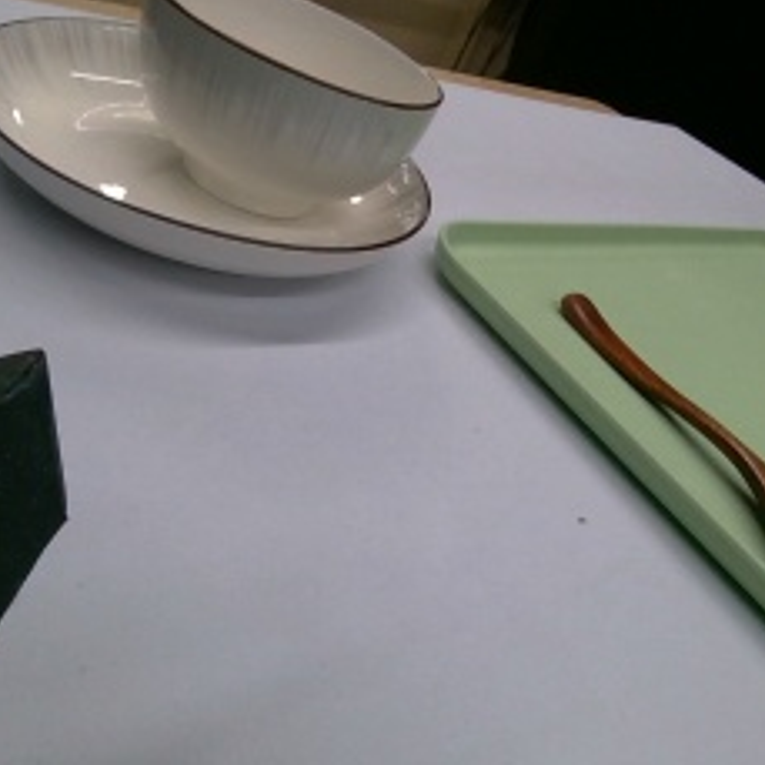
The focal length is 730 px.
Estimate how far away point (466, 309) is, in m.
0.307
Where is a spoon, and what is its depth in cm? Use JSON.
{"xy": [582, 315], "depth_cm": 32.1}
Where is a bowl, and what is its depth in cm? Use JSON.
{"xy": [292, 101], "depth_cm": 23.2}
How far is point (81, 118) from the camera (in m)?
0.302
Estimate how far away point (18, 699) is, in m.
0.135
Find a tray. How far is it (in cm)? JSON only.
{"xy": [719, 298], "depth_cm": 41.5}
